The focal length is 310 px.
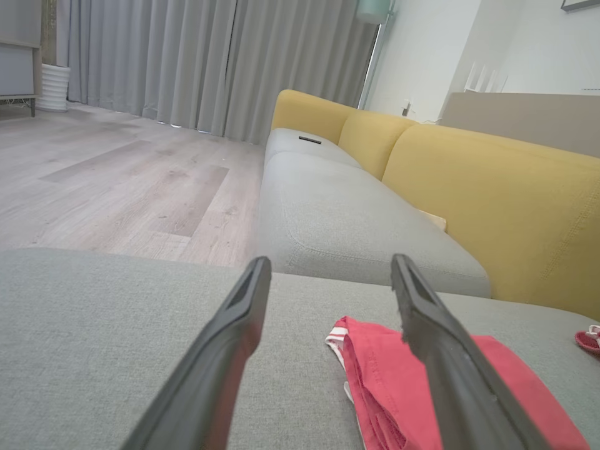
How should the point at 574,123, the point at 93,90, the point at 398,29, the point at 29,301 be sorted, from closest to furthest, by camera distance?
the point at 29,301
the point at 574,123
the point at 398,29
the point at 93,90

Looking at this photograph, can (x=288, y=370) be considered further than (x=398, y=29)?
No

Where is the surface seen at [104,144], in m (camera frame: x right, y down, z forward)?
(-1.310, -0.538, 2.163)

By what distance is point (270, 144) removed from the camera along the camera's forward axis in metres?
2.107

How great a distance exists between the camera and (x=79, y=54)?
3.227 m

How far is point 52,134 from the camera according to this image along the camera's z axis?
2.107 metres

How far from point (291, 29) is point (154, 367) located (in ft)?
12.339

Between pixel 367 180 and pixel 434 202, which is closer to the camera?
pixel 434 202

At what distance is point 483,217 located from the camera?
0.865 metres

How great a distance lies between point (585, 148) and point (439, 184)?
0.468m

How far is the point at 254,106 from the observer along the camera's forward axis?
355.9 centimetres

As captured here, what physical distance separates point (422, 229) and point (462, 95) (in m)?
1.212

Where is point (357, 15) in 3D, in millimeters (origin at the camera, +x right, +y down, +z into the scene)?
(567, -2053, 2993)

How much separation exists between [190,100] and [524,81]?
123.47 inches

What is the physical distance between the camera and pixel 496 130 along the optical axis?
1327mm

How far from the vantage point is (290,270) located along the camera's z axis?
635mm

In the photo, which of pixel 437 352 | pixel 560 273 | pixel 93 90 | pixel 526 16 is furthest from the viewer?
pixel 93 90

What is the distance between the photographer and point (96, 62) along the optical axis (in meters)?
3.277

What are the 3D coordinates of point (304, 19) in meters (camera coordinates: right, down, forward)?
(0.046, -2.171, 3.280)

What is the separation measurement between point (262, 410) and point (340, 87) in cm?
378.3

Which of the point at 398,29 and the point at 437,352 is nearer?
the point at 437,352

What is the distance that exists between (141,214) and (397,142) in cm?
127.2

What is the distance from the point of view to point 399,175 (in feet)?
4.889
